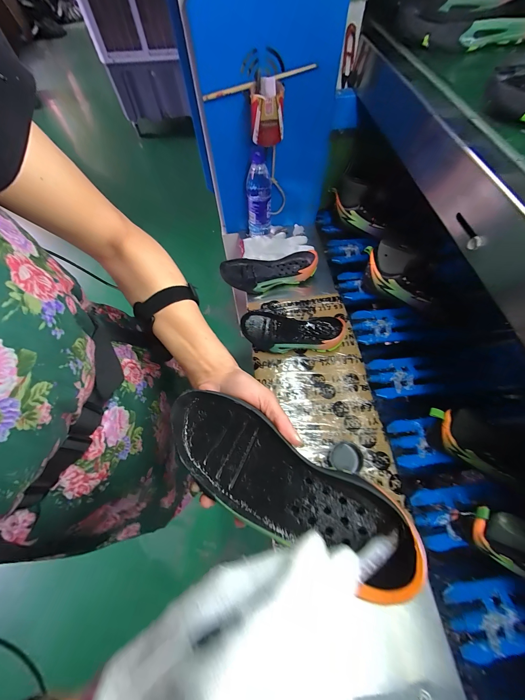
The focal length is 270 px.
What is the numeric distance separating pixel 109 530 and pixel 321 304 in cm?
59.9

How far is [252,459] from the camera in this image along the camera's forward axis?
0.267 m

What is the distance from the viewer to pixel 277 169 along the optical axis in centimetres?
77.1

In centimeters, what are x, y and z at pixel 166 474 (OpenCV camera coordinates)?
(-15.0, 19.5, 42.6)

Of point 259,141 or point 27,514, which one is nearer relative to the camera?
point 27,514

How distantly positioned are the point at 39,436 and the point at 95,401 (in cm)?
10.3

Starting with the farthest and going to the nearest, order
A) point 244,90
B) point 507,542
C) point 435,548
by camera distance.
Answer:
point 244,90 → point 435,548 → point 507,542

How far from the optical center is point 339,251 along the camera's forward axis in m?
0.814

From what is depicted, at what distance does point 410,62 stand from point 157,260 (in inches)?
22.08

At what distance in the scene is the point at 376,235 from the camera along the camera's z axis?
0.792 meters

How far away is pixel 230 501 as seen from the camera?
0.249 metres

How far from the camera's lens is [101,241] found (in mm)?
302

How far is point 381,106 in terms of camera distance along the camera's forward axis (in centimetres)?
54.9

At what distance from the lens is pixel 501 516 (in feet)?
1.317

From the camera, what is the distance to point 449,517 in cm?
49.0

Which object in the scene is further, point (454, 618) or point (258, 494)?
point (454, 618)

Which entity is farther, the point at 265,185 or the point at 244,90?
the point at 265,185

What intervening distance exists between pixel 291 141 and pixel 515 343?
0.705 metres

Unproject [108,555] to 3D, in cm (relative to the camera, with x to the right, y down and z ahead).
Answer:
(-56.0, 74.9, 99.2)

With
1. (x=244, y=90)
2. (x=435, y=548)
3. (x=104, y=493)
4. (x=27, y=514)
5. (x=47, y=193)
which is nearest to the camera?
(x=47, y=193)

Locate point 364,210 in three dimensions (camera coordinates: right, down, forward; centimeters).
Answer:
(28.7, -39.4, 76.6)

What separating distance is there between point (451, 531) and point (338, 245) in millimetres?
733

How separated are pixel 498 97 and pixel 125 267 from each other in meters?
0.520
